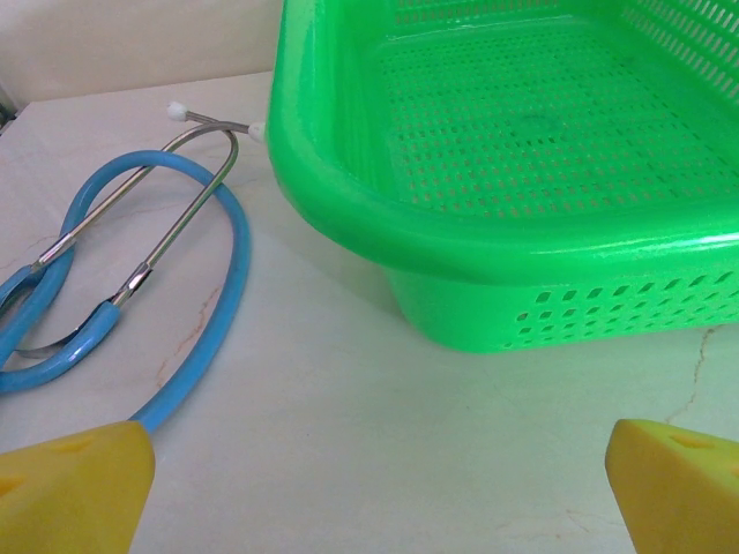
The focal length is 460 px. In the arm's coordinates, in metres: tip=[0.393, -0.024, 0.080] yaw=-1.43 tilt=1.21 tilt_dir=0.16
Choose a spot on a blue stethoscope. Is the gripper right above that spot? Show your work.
Blue stethoscope: at (35, 285)
Going straight down, the gripper lands at: (393, 534)
Offset right in the image ~ -0.177 m
Offset up in the image ~ 0.115 m
Image right, in the arm's axes = (cos(yaw), sin(yaw)) = (cos(-1.43), sin(-1.43)) = (0.140, -0.990)
Image up, in the arm's axes = (-sin(yaw), cos(yaw)) = (0.990, 0.140)
Move = offset right * image right + offset up * image up = -0.177 * (0.140, -0.990) + 0.115 * (0.990, 0.140) = (0.089, 0.191) m
New position = tip + move = (0.393, -0.024) + (0.089, 0.191) = (0.482, 0.167) m
Length of the move = sqrt(0.089**2 + 0.191**2) = 0.211 m
Lined up (within 0.02 m)? 0.211 >= 0.02, so no
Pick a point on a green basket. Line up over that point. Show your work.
Green basket: at (529, 156)
Going straight down, the gripper lands at: (393, 534)
Offset right in the image ~ 0.084 m
Offset up in the image ~ 0.186 m
Image right, in the arm's axes = (cos(yaw), sin(yaw)) = (cos(-1.43), sin(-1.43)) = (0.140, -0.990)
Image up, in the arm's axes = (-sin(yaw), cos(yaw)) = (0.990, 0.140)
Move = offset right * image right + offset up * image up = 0.084 * (0.140, -0.990) + 0.186 * (0.990, 0.140) = (0.196, -0.057) m
New position = tip + move = (0.393, -0.024) + (0.196, -0.057) = (0.589, -0.081) m
Length of the move = sqrt(0.196**2 + (-0.057)**2) = 0.204 m
Lined up already (within 0.02 m)? 0.204 >= 0.02, so no
